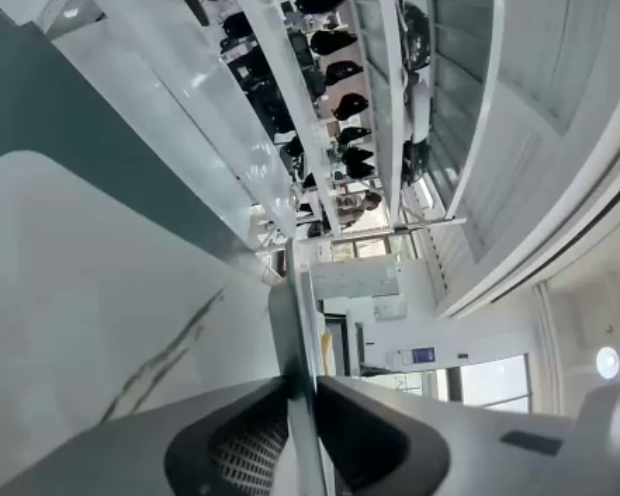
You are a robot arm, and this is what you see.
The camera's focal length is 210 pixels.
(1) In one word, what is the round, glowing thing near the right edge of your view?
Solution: Light
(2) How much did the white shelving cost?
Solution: I can't tell its price.
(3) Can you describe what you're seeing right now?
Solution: I see a tilted view of a bright room with white surfaces, shelves holding many dark items, a person in the background, and black gripper fingers at the bottom.
(4) Which object has the greater depth, pixel (x=454, y=360) or pixel (x=308, y=391)?
Solution: Pixel (x=454, y=360).
(5) Give an estimate of the distance between pixel (x=454, y=360) and the point at pixel (x=298, y=318).
Solution: 4.69 m.
(6) What's the z-distance of pixel (x=376, y=368) from the camera?
Solution: 3.53 m.
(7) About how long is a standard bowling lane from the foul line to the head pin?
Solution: About 18 metres (60 feet)
(8) Relative to the camera, is the point at pixel (x=298, y=318) nearer than pixel (x=468, y=361)? Return a boolean.
Solution: True
